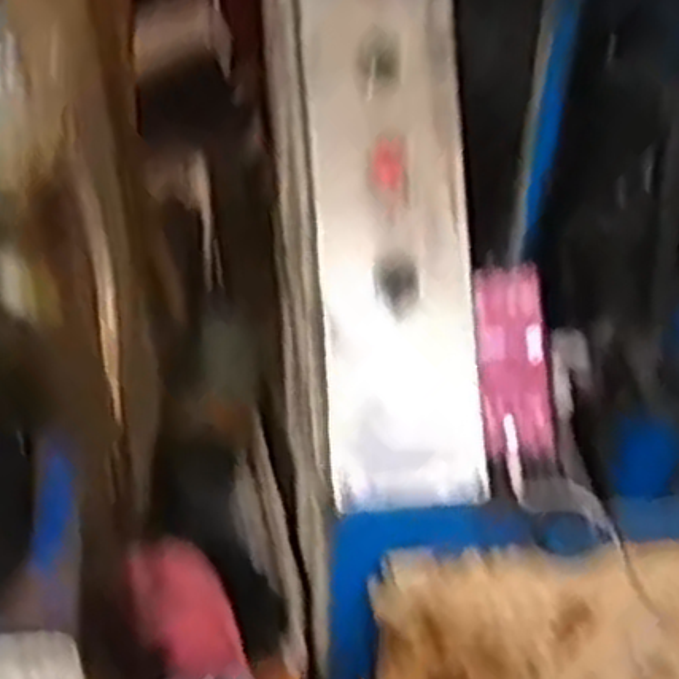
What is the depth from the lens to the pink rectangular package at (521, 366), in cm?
98.8
